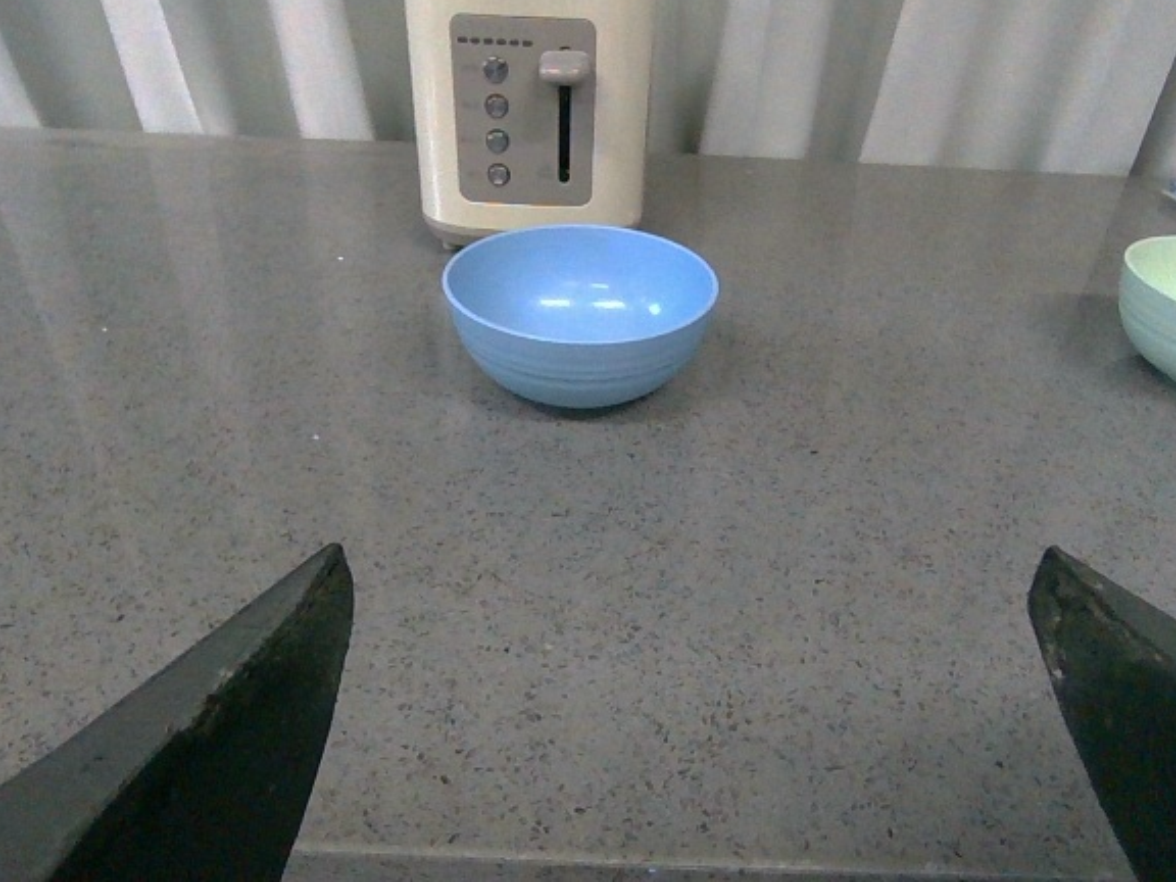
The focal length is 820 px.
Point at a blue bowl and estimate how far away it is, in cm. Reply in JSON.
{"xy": [578, 315], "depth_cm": 46.0}
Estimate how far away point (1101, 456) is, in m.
0.385
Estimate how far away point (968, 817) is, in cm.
23.0
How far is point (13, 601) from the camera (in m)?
0.284
